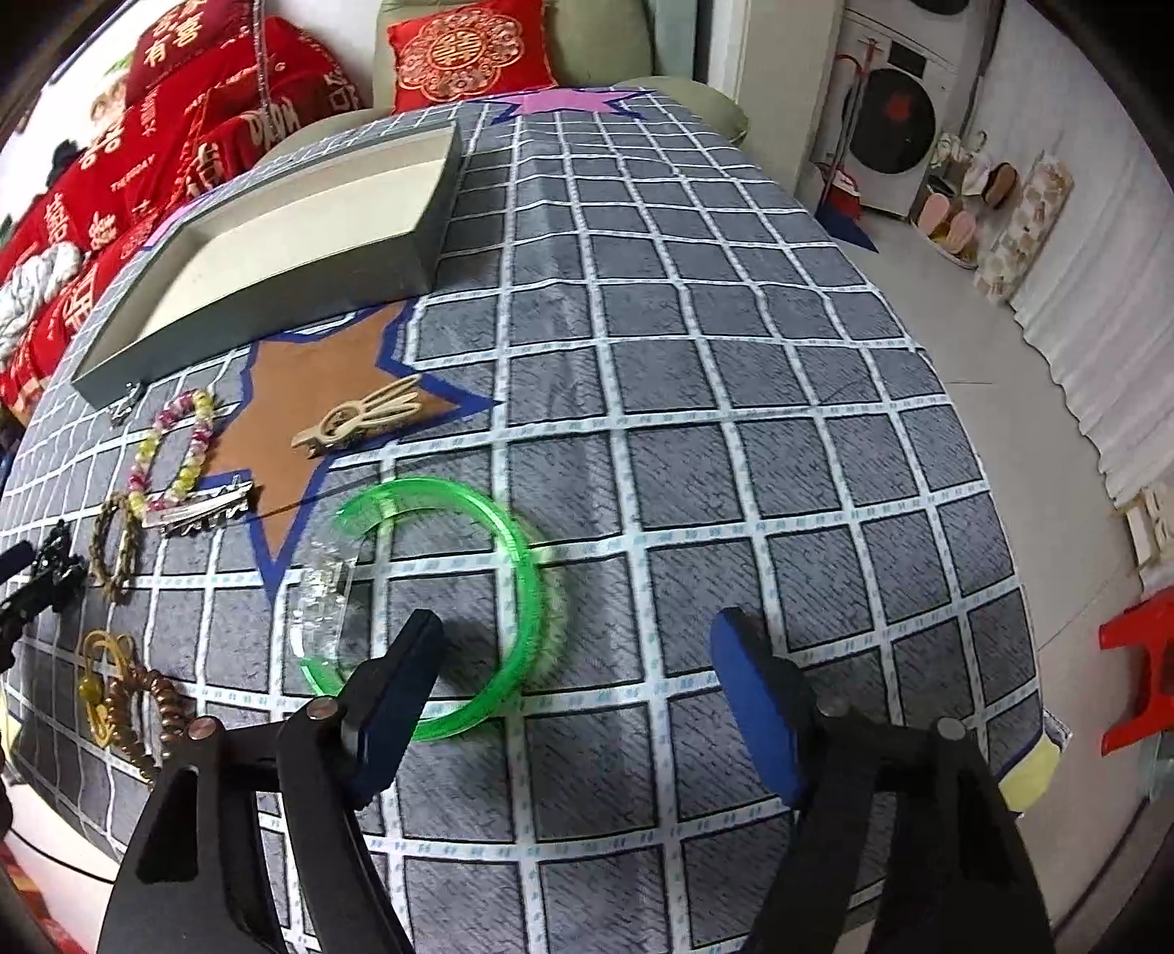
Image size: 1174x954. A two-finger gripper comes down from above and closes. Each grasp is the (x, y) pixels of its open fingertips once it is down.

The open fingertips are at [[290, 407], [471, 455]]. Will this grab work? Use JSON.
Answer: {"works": true}

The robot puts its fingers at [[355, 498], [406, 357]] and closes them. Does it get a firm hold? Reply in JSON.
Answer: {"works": true}

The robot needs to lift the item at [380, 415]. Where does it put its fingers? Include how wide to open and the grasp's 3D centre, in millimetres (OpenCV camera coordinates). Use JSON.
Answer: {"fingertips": [[357, 392], [363, 470]], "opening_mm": 39, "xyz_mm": [-80, -27, 153]}

